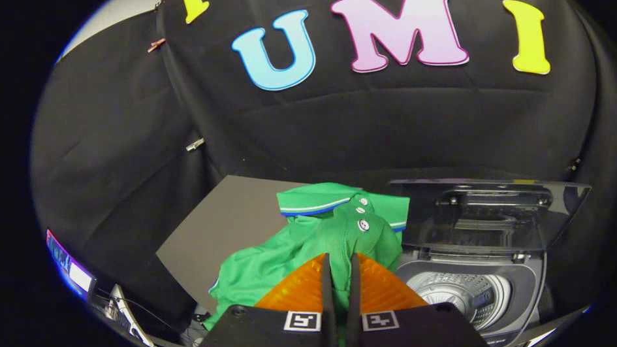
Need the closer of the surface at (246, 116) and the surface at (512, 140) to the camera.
The surface at (512, 140)
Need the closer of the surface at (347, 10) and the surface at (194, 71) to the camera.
The surface at (347, 10)
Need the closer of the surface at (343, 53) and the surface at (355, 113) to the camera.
The surface at (343, 53)
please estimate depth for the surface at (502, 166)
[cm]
57 centimeters
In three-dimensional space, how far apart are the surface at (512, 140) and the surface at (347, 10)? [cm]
75 centimeters
